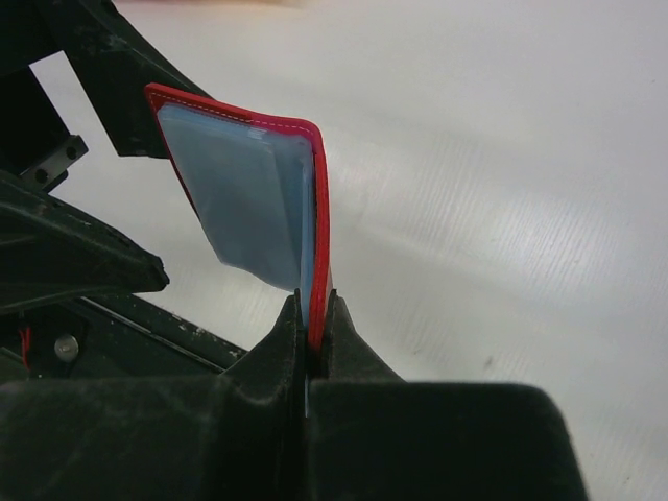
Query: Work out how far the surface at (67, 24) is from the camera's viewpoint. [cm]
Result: Roughly 16.7 centimetres from the viewpoint.
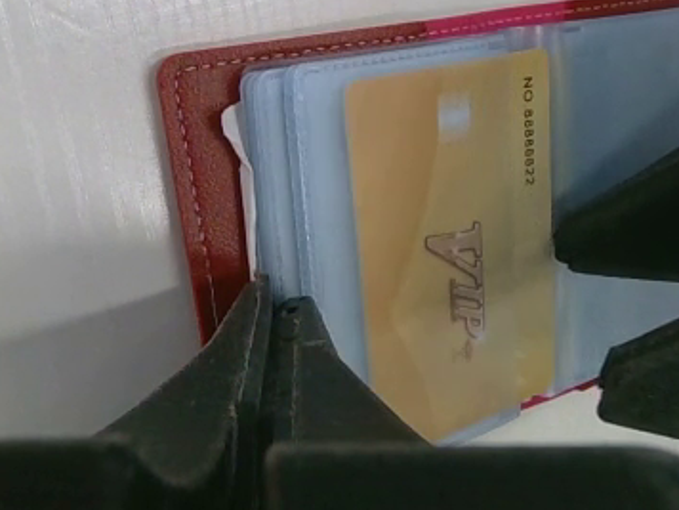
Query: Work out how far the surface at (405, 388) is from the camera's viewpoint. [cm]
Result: Roughly 16.7 centimetres from the viewpoint.
